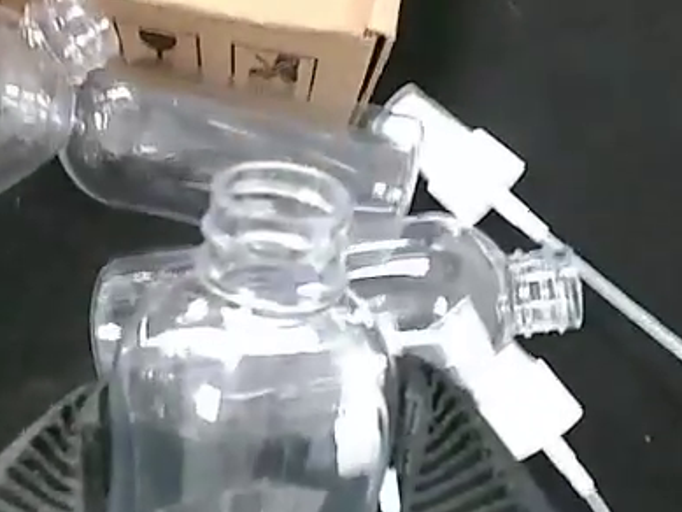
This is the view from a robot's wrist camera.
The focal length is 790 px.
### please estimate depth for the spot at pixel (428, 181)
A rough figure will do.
It's roughly 23 centimetres from the lens.

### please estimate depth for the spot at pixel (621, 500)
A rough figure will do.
It's roughly 22 centimetres from the lens.

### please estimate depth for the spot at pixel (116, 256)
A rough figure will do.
It's roughly 22 centimetres from the lens.

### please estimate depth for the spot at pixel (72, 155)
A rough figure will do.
It's roughly 20 centimetres from the lens.

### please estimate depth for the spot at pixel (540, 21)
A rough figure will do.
It's roughly 26 centimetres from the lens.

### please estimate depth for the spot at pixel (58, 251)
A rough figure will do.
It's roughly 22 centimetres from the lens.

